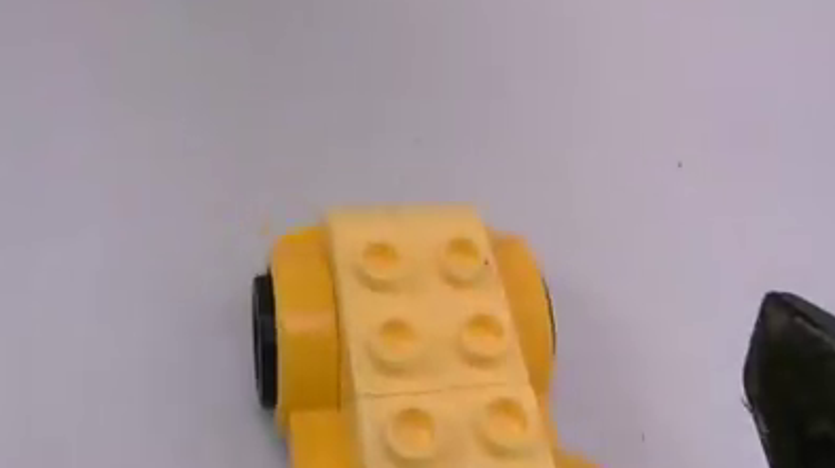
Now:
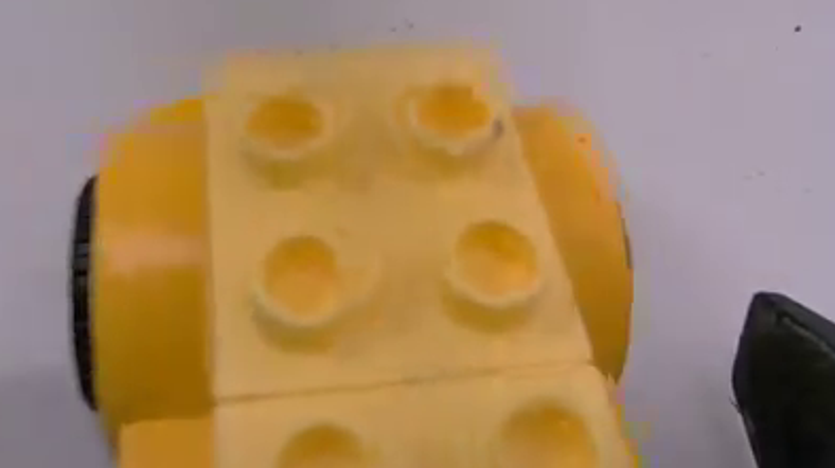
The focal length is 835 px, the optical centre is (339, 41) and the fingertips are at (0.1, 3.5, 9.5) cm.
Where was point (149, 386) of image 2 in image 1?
[308, 390]
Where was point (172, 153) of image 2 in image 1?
[312, 266]
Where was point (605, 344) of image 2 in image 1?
[536, 373]
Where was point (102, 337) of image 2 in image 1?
[283, 366]
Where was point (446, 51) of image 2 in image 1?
[458, 218]
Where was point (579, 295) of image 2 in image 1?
[524, 351]
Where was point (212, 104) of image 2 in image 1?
[338, 244]
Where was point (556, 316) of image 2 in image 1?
[513, 361]
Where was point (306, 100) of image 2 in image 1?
[388, 245]
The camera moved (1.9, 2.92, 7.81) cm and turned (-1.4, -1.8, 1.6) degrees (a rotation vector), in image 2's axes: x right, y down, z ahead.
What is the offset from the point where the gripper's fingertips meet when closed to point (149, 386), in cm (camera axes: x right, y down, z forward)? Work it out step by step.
In image 1: (308, 390)
Lens distortion: small
With the camera's turn undone = (308, 390) rotated by (1.4, 1.8, -1.6) degrees = (344, 366)
Disparity in x = 344 - 149 = 195 px
Pixels from centre = 344 - 339 = 5 px
Depth = (focal length * move right - pixels from centre * move ahead) / disparity = (835 * 1.9 - 5 * 7.81) / 195 = (1586.5 - 39.05) / 195 = 1547.45 / 195 = 7.9 cm
Right of the camera = (x - centre x) * depth / focal length = (149 - 339) * 7.9 / 835 = -1.8 cm
Down from the camera = (y - centre y) * depth / focal length = (386 - 41) * 7.9 / 835 = 3.3 cm
From the fingertips = (right, down, depth) - fingertips = (-1.8, 3.3, 7.9) - (0.1, 3.5, 9.5) = (-1.9, -0.2, -1.6) cm
Would the fingertips close on that exact spot? yes
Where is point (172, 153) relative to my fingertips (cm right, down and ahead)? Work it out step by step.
In image 1: (312, 266)
Lens distortion: small
With the camera's turn undone = (312, 266) rotated by (1.4, 1.8, -1.6) degrees = (344, 244)
Disparity in x = 344 - 172 = 172 px
Pixels from centre = 344 - 339 = 5 px
Depth = (focal length * move right - pixels from centre * move ahead) / disparity = (835 * 1.9 - 5 * 7.81) / 172 = (1586.5 - 39.05) / 172 = 1547.45 / 172 = 9.0 cm
Right of the camera = (x - centre x) * depth / focal length = (172 - 339) * 9.0 / 835 = -1.8 cm
Down from the camera = (y - centre y) * depth / focal length = (153 - 41) * 9.0 / 835 = 1.2 cm
From the fingertips = (right, down, depth) - fingertips = (-1.8, 1.2, 9.0) - (0.1, 3.5, 9.5) = (-1.9, -2.3, -0.5) cm
Would the fingertips close on that exact spot? no
